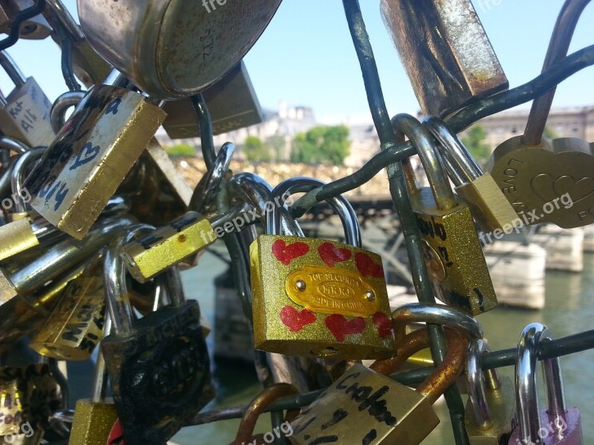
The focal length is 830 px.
- Find the depth of the brass padlock at (446, 229).
- 10.1 inches
- Find the depth of the padlock at (153, 360).
- 12.2 inches
- Find the depth of the spot at pixel (38, 420).
- 15.4 inches
- Find the depth of the lock with red hearts at (317, 290).
- 10.6 inches
